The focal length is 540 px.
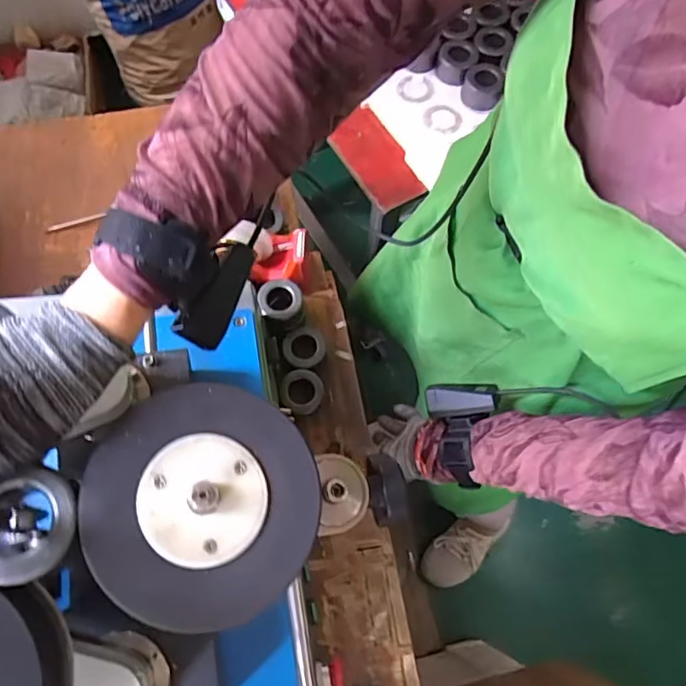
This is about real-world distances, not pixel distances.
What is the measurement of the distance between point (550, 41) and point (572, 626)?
1353 millimetres

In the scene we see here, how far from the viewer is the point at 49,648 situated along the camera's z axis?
27.5cm

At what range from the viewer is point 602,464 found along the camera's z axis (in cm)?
43.9

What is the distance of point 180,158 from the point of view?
0.964ft

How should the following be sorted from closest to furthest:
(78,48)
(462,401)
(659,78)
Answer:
(659,78) < (462,401) < (78,48)

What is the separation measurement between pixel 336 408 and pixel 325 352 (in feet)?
0.26

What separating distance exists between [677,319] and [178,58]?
4.926 ft

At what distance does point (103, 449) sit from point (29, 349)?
0.224 ft

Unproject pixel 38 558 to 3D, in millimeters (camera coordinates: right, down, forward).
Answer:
(-159, 112, 269)

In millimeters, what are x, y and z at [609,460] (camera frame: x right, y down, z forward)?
(206, 92, 435)

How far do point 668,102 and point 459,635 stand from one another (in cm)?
128.7

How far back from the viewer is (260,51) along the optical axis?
0.29m

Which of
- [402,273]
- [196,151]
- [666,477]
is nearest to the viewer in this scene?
[196,151]

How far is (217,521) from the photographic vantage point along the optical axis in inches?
11.48

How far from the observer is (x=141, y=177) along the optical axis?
296 mm

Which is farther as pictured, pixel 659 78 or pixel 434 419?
pixel 434 419

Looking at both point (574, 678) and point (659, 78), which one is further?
point (574, 678)

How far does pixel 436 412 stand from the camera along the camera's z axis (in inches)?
21.95

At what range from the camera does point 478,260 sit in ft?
1.59

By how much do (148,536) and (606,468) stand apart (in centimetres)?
34.5

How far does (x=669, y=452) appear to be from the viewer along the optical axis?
0.39 metres

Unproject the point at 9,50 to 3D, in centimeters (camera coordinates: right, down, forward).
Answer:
(-92.8, -81.2, 144.2)

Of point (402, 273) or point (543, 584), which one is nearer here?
point (402, 273)
